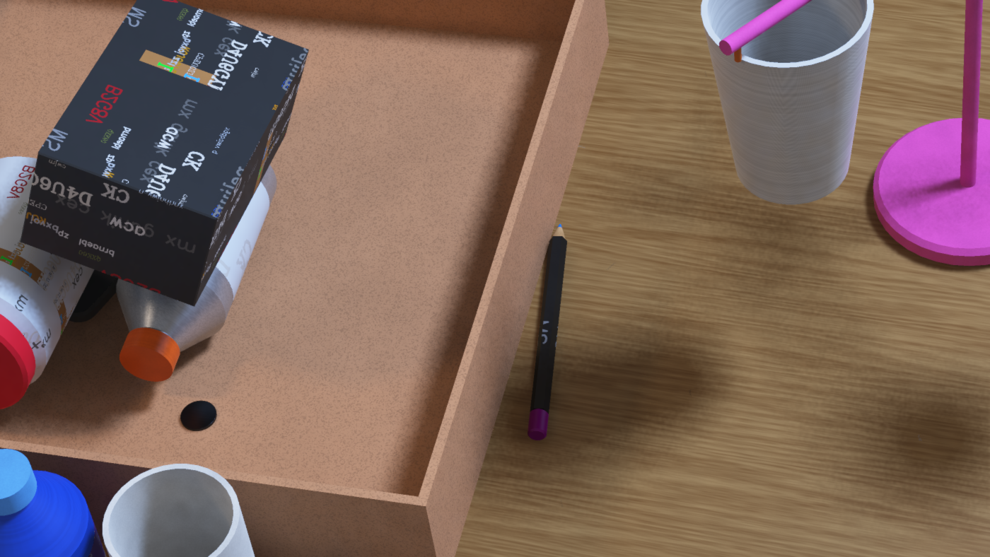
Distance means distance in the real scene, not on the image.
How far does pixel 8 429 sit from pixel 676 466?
365 millimetres

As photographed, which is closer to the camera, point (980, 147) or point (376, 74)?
point (980, 147)

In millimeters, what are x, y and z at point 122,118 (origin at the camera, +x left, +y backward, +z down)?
(194, -1443, -83)

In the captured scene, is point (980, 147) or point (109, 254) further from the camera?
point (980, 147)

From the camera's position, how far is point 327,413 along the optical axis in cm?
149.7

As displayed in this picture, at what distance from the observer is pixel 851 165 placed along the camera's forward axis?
1.578 meters

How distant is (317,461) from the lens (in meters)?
1.477

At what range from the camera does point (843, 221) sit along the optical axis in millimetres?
1551

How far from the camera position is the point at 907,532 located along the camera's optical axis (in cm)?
141.1

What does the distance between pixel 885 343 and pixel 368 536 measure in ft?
1.002

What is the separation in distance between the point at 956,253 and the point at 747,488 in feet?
0.614

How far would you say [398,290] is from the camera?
1549mm

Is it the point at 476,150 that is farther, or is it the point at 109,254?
the point at 476,150

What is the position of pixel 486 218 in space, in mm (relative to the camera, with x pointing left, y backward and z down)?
(5, -1577, -34)

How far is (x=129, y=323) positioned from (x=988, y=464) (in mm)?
464

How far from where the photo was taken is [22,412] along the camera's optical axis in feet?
4.987

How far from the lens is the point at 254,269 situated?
5.152 feet
